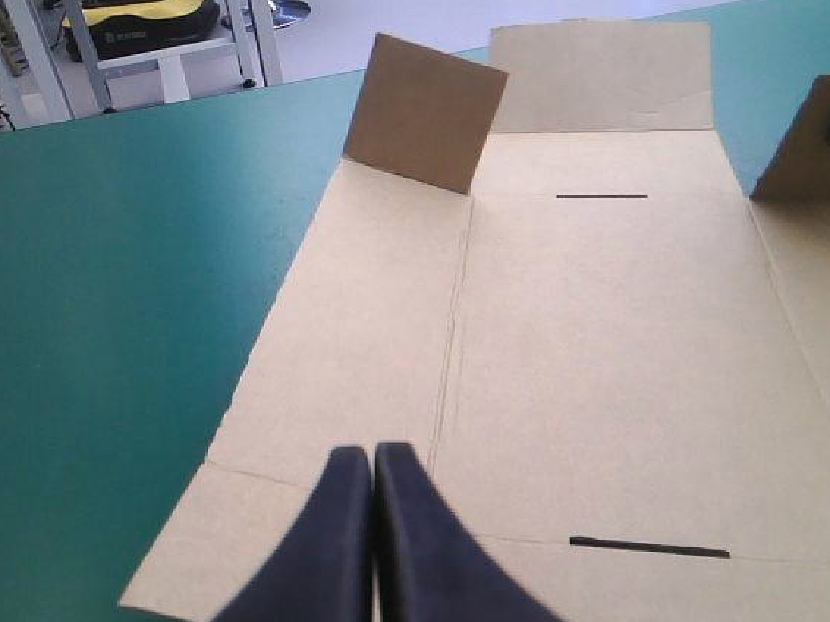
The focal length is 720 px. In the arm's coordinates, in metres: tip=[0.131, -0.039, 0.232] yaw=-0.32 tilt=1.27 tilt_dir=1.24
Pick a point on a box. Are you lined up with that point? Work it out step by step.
Box: pixel (588, 360)
Where the gripper would land if lowered vertically: below the picture
Offset right in the picture ≈ 0.107 m
Offset up in the picture ≈ 0.174 m
Picture right, in the arm's axes = (cos(yaw), sin(yaw)) = (cos(-0.32), sin(-0.32)) = (0.949, -0.315)
Picture up, in the arm's axes = (-sin(yaw), cos(yaw)) = (0.315, 0.949)
Move = offset right × picture right + offset up × picture up = 0.107 × (0.949, -0.315) + 0.174 × (0.315, 0.949) = (0.156, 0.131) m
Goal = tip + move = (0.131, -0.039) + (0.156, 0.131) = (0.287, 0.092) m
Length of the move = √(0.156² + 0.131²) = 0.204 m
Lined up (within 0.02 m)? 0.204 ≥ 0.02, so no
